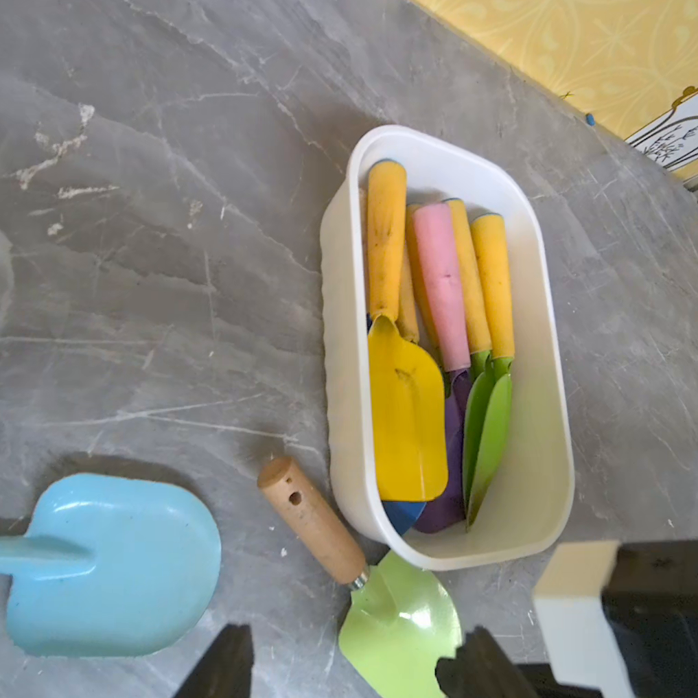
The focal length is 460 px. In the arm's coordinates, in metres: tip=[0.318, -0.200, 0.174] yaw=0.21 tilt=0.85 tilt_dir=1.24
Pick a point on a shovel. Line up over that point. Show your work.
Shovel: at (400, 631)
Where the gripper would land: (182, 568)
Error right in the picture ≈ 0.135 m
Error up in the picture ≈ -0.044 m
Picture right, in the arm's axes = (cos(yaw), sin(yaw)) = (cos(0.21), sin(0.21)) = (0.978, 0.208)
Picture up, in the arm's axes = (-sin(yaw), cos(yaw)) = (-0.208, 0.978)
Move = error right × picture right + error up × picture up = 0.135 × (0.978, 0.208) + (-0.044) × (-0.208, 0.978) = (0.141, -0.015) m
Goal = tip + move = (0.318, -0.200) + (0.141, -0.015) = (0.459, -0.215) m
Distance to move = √(0.141² + (-0.015)²) = 0.142 m
Lined up before the move (within 0.02 m)? 0.142 ≥ 0.02, so no
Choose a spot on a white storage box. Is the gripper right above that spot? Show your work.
White storage box: at (528, 502)
Where the gripper would land: (182, 568)
Error right in the picture ≈ 0.217 m
Error up in the picture ≈ 0.029 m
Picture right, in the arm's axes = (cos(yaw), sin(yaw)) = (cos(0.21), sin(0.21)) = (0.978, 0.208)
Picture up, in the arm's axes = (-sin(yaw), cos(yaw)) = (-0.208, 0.978)
Move = error right × picture right + error up × picture up = 0.217 × (0.978, 0.208) + 0.029 × (-0.208, 0.978) = (0.206, 0.073) m
Goal = tip + move = (0.318, -0.200) + (0.206, 0.073) = (0.524, -0.127) m
Distance to move = √(0.206² + 0.073²) = 0.219 m
Lined up (within 0.02 m)? 0.219 ≥ 0.02, so no
